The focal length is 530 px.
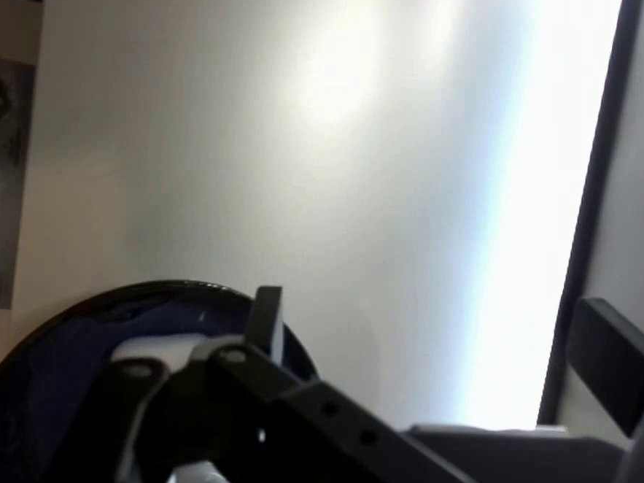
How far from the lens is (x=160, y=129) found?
12.65 inches

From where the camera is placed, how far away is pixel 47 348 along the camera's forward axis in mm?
284

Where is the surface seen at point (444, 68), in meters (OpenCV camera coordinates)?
(0.090, -0.127, 0.391)

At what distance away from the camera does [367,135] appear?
1.226 ft

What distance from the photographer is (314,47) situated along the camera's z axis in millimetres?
351

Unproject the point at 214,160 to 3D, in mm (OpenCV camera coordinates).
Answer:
(-67, -51, 336)

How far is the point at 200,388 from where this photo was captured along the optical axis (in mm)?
111

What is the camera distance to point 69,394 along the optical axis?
29.3 centimetres

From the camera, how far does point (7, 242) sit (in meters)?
0.447

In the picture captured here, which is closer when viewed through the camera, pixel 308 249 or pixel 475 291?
pixel 308 249

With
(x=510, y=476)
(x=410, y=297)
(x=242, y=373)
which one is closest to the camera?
(x=510, y=476)

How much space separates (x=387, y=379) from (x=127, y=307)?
0.657 ft

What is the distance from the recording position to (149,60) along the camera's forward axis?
313 millimetres

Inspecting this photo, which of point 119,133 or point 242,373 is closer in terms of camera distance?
point 242,373

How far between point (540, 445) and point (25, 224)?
0.960 feet

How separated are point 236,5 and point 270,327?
25.9 cm

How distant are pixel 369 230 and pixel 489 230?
0.350 feet

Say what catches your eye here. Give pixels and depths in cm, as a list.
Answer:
- bowl (26, 392): 28.1 cm
